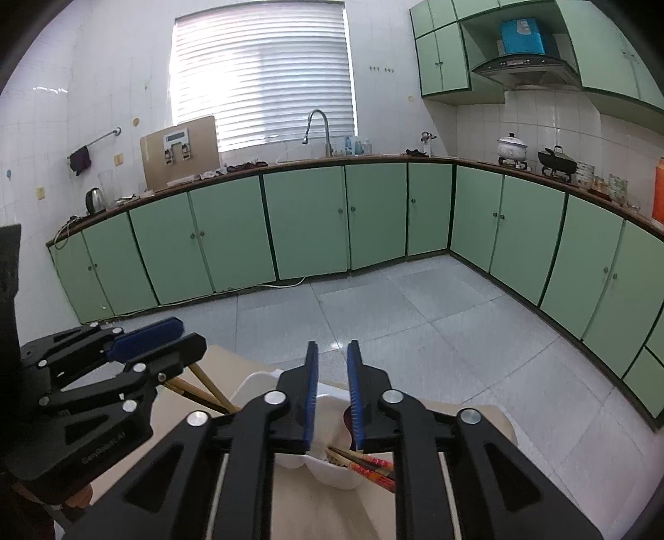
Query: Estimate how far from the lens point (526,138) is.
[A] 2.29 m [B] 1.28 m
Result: B
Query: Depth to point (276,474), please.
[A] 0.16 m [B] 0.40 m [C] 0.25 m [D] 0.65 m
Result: C
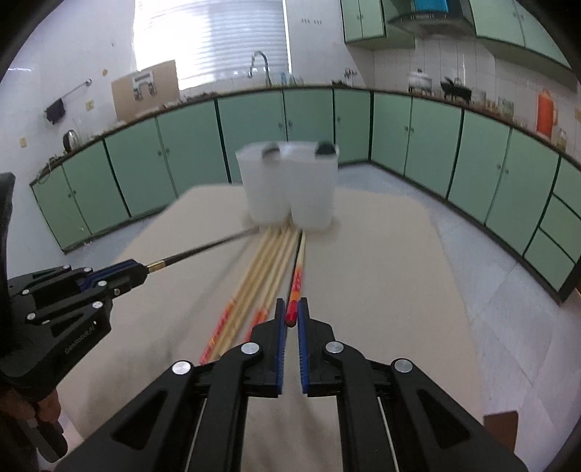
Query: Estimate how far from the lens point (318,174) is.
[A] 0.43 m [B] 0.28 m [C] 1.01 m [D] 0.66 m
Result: B
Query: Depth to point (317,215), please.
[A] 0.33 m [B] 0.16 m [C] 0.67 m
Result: A
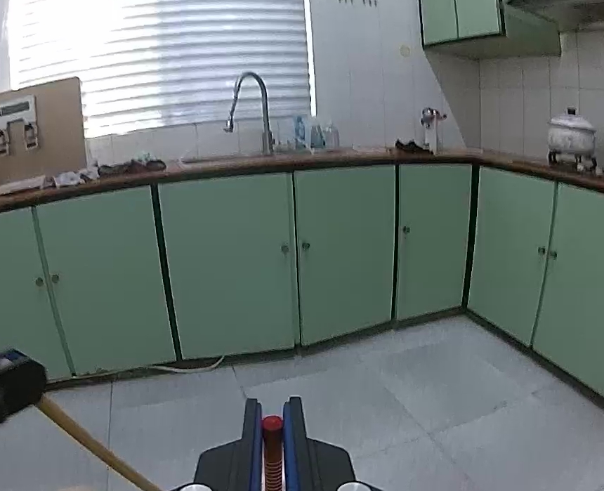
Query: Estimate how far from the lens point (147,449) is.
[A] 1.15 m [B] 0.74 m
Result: A
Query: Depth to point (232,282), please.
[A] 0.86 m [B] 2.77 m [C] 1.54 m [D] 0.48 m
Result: C
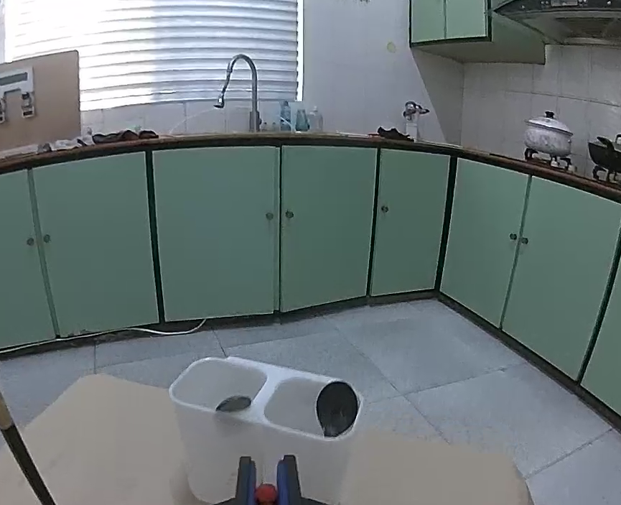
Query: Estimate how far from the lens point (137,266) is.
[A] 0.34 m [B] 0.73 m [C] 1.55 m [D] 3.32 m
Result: C
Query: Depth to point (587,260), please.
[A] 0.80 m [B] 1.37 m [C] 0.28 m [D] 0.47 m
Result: B
